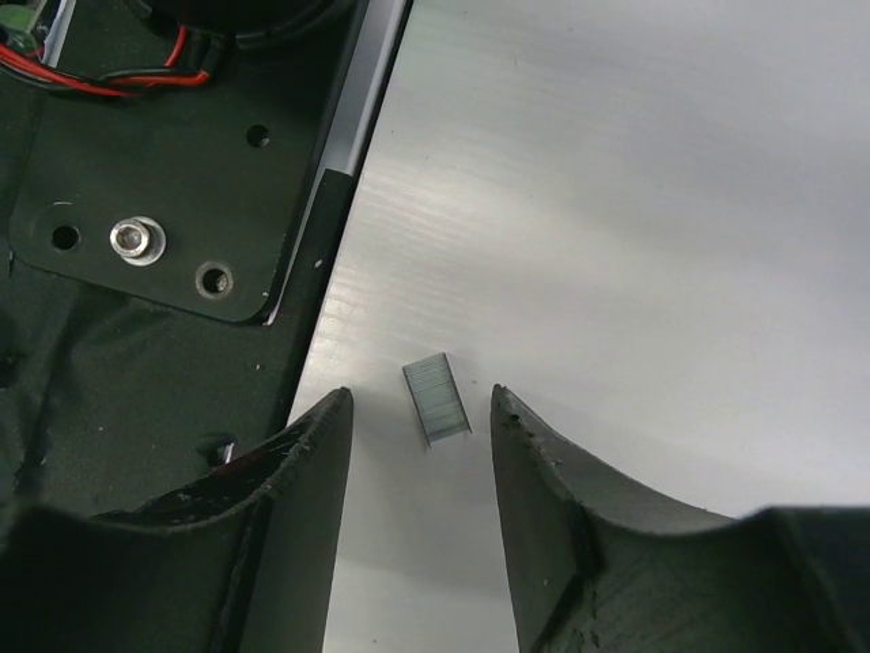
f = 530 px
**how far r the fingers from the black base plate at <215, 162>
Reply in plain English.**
About 8.6 centimeters straight-line.

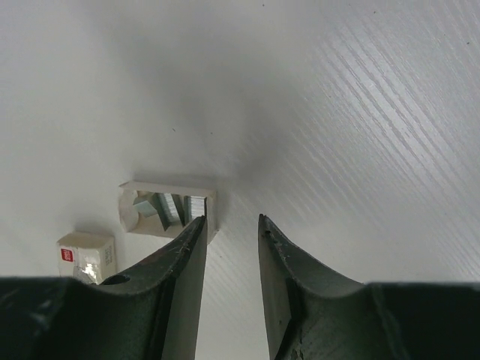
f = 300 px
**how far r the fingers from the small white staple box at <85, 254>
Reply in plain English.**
About 10.0 centimeters straight-line.

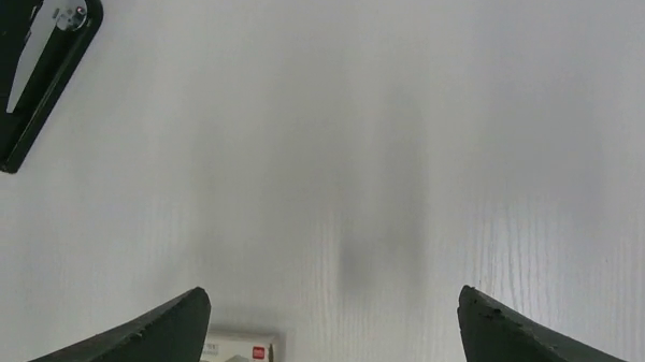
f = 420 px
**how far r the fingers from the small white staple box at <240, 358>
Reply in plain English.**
About 16.5 centimeters straight-line.

